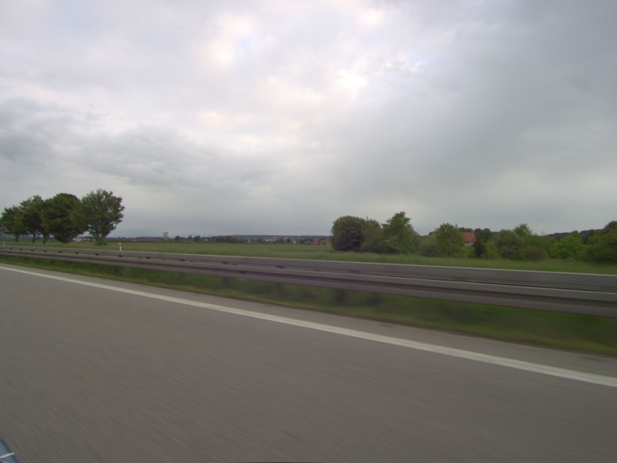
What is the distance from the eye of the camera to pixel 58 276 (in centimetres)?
1356

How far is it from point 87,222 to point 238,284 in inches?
2411

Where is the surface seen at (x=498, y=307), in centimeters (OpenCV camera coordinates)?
(307, 120, 652)

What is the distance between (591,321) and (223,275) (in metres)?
7.40

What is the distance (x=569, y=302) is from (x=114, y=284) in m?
11.2

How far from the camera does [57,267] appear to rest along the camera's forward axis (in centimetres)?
1648

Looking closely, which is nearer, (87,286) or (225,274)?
(225,274)

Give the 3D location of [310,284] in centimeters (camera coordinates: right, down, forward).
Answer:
(2, 106, 800)

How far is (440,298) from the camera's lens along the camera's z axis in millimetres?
6435

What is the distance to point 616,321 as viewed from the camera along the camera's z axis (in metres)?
6.03

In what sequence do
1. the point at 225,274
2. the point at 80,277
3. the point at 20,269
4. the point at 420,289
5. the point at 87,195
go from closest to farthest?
the point at 420,289 → the point at 225,274 → the point at 80,277 → the point at 20,269 → the point at 87,195

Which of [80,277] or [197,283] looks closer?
[197,283]

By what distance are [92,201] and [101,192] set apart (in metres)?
1.97

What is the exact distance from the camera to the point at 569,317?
6.64 metres

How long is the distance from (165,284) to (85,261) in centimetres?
595

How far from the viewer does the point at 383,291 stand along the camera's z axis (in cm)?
702

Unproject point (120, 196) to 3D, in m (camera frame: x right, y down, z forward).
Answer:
(-32.85, -5.85, 64.80)

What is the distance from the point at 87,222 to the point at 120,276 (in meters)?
56.1

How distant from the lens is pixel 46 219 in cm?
7105

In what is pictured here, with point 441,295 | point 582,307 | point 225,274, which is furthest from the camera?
point 225,274

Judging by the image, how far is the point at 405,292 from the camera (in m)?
6.77

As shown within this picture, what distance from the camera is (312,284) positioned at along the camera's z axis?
801 cm

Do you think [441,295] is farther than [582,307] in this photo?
Yes
